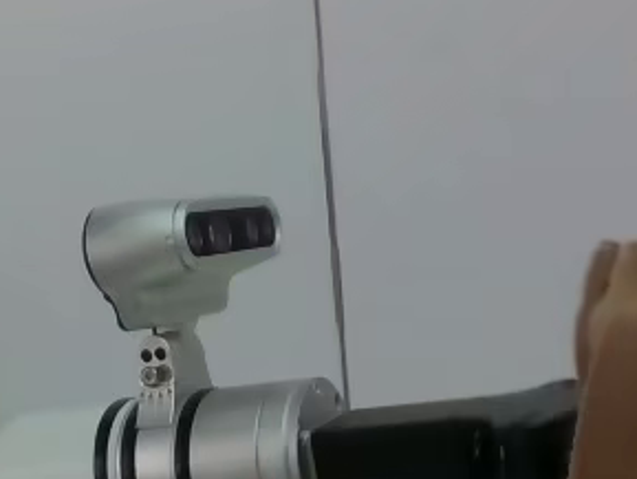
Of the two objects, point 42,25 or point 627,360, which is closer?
point 627,360

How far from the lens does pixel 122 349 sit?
0.788 metres

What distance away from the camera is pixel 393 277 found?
80.0 cm

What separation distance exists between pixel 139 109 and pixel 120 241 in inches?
10.82

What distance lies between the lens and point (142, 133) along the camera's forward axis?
0.780 meters

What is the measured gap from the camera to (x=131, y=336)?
30.99 inches

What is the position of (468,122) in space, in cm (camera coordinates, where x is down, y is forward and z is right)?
(-6.8, 79.8, 8.7)

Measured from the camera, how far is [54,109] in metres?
0.774

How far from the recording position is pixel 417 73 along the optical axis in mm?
793

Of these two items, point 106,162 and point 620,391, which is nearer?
point 620,391

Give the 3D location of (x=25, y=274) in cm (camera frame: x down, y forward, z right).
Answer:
(2.0, 77.9, -17.3)

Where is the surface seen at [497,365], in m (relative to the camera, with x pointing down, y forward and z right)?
(0.076, 0.809, 0.107)

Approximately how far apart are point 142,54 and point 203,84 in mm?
40

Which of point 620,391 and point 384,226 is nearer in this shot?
point 620,391

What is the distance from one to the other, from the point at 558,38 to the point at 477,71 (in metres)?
0.050

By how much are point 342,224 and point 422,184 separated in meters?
0.052

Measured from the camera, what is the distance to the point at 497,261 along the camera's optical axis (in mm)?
805

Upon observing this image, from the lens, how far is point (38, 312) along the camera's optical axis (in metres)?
0.781

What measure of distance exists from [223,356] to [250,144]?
0.416ft

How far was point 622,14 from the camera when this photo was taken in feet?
2.632

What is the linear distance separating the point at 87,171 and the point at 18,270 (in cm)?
7.1
